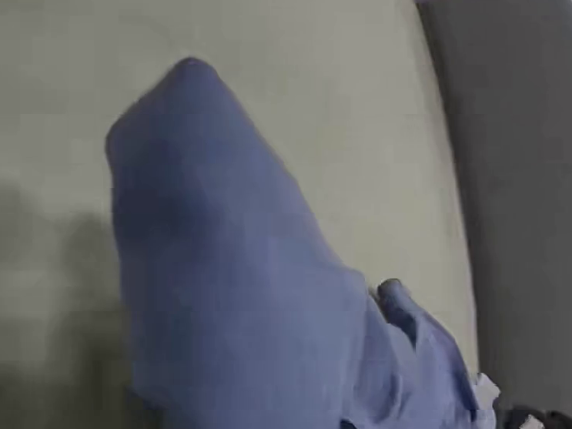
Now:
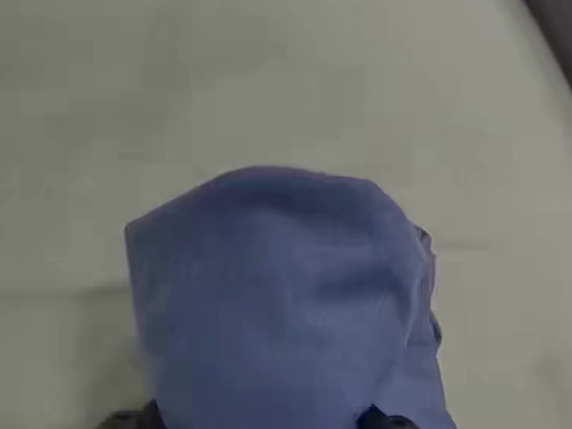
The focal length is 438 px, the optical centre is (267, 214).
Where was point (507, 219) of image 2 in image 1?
[353, 197]
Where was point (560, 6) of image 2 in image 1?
[463, 61]
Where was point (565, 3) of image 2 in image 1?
[469, 60]
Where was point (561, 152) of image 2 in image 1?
[426, 179]
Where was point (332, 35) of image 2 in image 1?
out of view
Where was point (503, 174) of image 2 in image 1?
[361, 153]
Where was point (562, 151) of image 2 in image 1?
[427, 179]
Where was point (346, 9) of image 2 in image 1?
out of view
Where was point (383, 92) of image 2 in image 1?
out of view
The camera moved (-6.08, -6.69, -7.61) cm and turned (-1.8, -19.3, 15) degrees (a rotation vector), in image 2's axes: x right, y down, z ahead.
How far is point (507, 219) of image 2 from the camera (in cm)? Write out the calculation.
In image 1: (353, 197)
Lens distortion: too large to triangulate
Depth by eye ≈ 41.1 cm
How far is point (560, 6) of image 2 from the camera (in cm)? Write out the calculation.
In image 1: (463, 61)
Lens distortion: too large to triangulate
Depth by eye ≈ 100.9 cm
